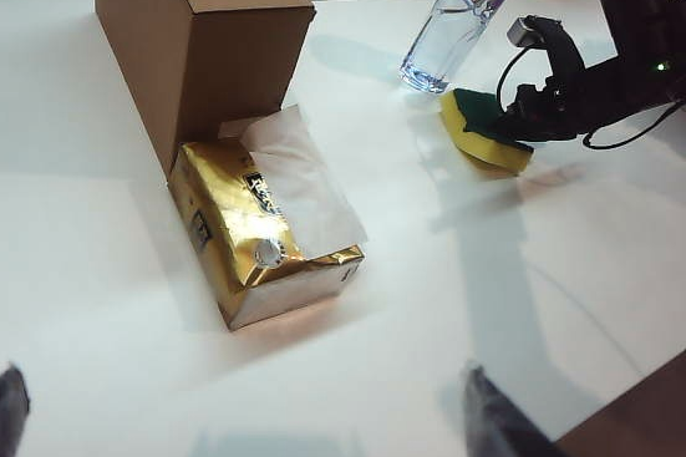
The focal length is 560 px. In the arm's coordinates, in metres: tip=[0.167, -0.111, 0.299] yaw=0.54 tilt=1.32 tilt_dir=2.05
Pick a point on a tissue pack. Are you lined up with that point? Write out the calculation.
Tissue pack: pixel (258, 273)
Going straight down, the gripper lands: below the picture
Offset right in the picture: about 0.034 m
Offset up in the picture: about 0.180 m
Picture right, in the arm's axes = (cos(yaw), sin(yaw)) = (cos(0.54), sin(0.54)) = (0.858, 0.514)
Picture up, in the arm's axes = (-sin(yaw), cos(yaw)) = (-0.514, 0.858)
Move = offset right * picture right + offset up * picture up = 0.034 * (0.858, 0.514) + 0.180 * (-0.514, 0.858) = (-0.063, 0.172) m
Goal = tip + move = (0.167, -0.111) + (-0.063, 0.172) = (0.104, 0.061) m
Length of the move = sqrt((-0.063)^2 + 0.172^2) = 0.183 m
Lined up (within 0.02 m)? 0.183 >= 0.02, so no
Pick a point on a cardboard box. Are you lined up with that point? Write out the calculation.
Cardboard box: pixel (203, 11)
Going straight down, the gripper lands: below the picture
Offset right in the picture: about -0.032 m
Offset up in the picture: about 0.279 m
Picture right, in the arm's axes = (cos(yaw), sin(yaw)) = (cos(0.54), sin(0.54)) = (0.858, 0.514)
Picture up, in the arm's axes = (-sin(yaw), cos(yaw)) = (-0.514, 0.858)
Move = offset right * picture right + offset up * picture up = -0.032 * (0.858, 0.514) + 0.279 * (-0.514, 0.858) = (-0.171, 0.223) m
Goal = tip + move = (0.167, -0.111) + (-0.171, 0.223) = (-0.004, 0.112) m
Length of the move = sqrt((-0.171)^2 + 0.223^2) = 0.281 m
Lined up (within 0.02 m)? 0.281 >= 0.02, so no
